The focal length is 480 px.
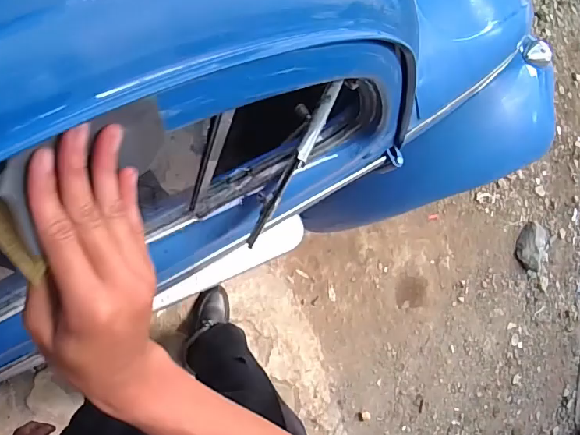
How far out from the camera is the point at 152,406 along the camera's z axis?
276 mm

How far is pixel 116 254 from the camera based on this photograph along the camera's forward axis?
0.781ft

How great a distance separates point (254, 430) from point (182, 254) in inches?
12.59

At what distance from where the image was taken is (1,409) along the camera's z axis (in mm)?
1183

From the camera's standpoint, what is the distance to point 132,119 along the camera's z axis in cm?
23.6

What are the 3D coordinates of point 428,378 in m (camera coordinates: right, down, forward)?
(0.565, 0.586, 1.736)

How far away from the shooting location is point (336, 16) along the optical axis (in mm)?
306

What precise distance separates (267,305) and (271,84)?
1261 millimetres

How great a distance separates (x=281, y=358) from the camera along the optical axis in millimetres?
1482

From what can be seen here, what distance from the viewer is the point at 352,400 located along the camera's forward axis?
1.612 m

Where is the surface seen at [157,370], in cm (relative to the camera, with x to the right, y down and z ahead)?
(-8.2, 9.7, 28.3)

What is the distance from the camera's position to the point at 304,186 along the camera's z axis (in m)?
0.655

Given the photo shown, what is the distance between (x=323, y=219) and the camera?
1.461m

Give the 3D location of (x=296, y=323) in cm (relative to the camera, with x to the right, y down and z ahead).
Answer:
(2.7, 34.2, 154.4)

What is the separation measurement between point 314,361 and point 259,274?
34.6 centimetres
